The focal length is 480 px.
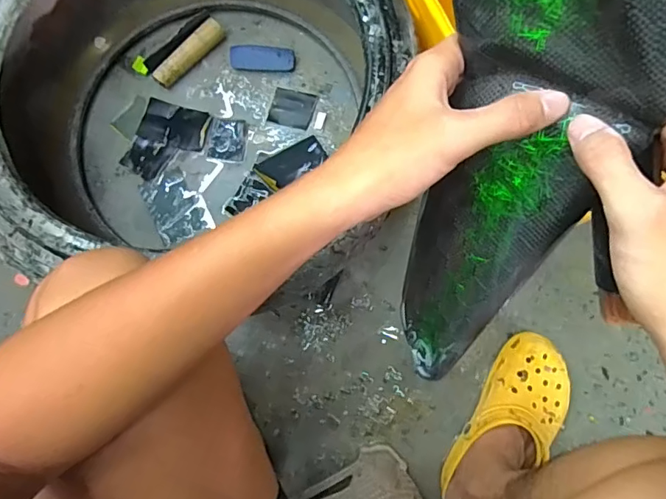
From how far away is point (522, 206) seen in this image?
0.268 m

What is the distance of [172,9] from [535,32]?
2.471 ft

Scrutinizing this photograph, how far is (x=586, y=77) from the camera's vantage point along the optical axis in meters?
0.220

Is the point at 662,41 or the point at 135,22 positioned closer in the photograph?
the point at 662,41

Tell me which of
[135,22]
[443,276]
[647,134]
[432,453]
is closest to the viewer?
[647,134]

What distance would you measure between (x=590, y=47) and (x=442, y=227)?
13.5 cm

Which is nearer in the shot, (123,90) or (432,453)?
(432,453)

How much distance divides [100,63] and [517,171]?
0.763m

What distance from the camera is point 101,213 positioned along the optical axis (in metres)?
0.752

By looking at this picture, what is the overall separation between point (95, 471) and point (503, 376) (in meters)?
0.536

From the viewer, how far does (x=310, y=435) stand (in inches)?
27.97

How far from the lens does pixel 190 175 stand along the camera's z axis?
775 millimetres

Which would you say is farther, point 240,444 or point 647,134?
point 240,444

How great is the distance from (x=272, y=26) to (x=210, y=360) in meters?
0.663

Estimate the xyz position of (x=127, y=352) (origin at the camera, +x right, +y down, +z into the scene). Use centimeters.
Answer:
(-9.6, 4.7, 22.9)

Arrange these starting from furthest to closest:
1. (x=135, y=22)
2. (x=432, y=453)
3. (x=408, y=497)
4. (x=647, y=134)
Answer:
(x=135, y=22), (x=432, y=453), (x=408, y=497), (x=647, y=134)

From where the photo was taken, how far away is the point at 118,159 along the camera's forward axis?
785 mm

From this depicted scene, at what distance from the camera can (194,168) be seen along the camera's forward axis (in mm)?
776

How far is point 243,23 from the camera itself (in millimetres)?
809

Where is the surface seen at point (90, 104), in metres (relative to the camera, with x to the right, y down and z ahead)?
(-0.403, -0.243, 0.781)

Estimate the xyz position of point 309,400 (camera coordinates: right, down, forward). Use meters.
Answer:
(-0.033, 0.219, 0.720)

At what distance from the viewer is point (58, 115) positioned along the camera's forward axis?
0.741 meters

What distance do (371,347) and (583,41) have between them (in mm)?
573
